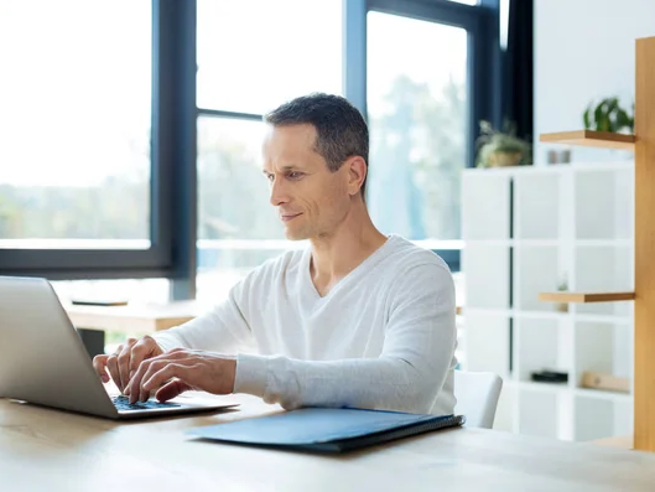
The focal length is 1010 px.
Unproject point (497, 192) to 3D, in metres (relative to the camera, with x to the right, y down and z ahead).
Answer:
(0.81, -0.25, 4.78)

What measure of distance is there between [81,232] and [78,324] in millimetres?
605

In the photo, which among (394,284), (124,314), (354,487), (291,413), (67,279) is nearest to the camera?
(354,487)

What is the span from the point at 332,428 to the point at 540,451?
0.25m

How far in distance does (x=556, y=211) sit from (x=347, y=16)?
4.50 ft

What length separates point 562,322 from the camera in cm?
459

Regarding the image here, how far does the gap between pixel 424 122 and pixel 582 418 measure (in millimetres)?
1719

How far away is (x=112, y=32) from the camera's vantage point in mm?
4114

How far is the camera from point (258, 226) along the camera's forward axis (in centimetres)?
457

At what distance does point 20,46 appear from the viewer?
3826mm

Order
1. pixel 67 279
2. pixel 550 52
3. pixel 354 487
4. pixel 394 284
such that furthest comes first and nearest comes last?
pixel 550 52 → pixel 67 279 → pixel 394 284 → pixel 354 487

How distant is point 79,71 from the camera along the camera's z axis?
3.98 meters

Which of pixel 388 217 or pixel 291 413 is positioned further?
pixel 388 217

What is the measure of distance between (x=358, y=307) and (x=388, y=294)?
0.26 ft

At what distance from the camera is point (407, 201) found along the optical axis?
17.0ft

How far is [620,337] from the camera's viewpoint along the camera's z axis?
4606 millimetres

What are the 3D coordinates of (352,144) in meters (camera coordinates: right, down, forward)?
(0.05, -0.20, 1.97)

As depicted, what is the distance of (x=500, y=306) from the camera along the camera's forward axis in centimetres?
476

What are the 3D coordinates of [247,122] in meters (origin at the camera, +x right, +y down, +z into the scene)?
(-0.36, -0.55, 4.49)

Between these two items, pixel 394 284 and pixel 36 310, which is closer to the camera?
pixel 36 310

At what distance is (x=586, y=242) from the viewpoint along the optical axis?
437cm

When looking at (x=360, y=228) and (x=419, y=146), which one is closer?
(x=360, y=228)

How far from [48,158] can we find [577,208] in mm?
2246
